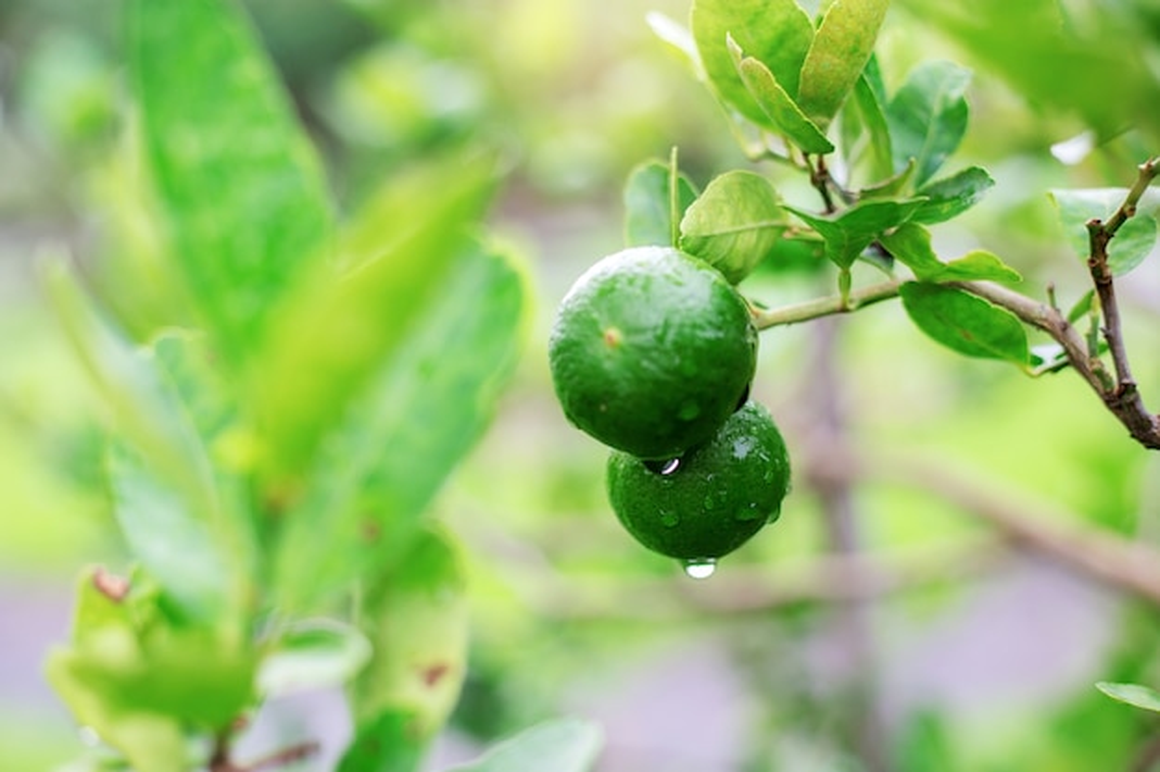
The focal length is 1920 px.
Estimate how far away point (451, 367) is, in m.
0.458
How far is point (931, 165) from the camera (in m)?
0.424
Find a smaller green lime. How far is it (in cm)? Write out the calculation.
Position in the image: (705, 489)
Opposite edges: (623, 524), (788, 454)
Span in the image = √((788 - 623)² + (524 - 454)²) = 179 px
Actual span ≈ 3.7 cm
Depth = focal length · actual span / span in the image = 1920 · 3.7 / 179 = 39.7 cm
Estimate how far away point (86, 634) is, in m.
0.418
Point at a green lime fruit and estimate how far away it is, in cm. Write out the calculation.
Position in the image: (651, 352)
Opposite edges: (612, 447), (692, 258)
Span in the image = √((692 - 612)² + (447 - 258)²) = 205 px
Actual span ≈ 4.0 cm
Depth = focal length · actual span / span in the image = 1920 · 4.0 / 205 = 37.5 cm
